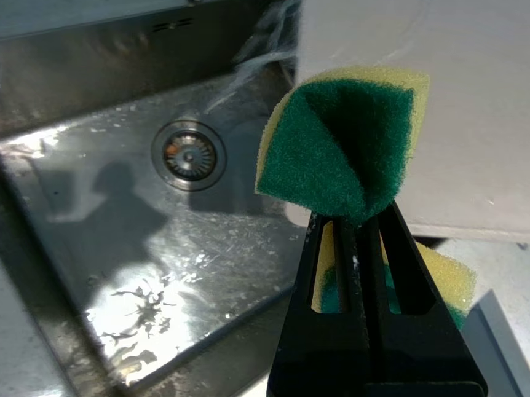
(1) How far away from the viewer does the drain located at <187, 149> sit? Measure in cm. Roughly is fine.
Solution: 66 centimetres.
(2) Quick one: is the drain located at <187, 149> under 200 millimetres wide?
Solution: Yes.
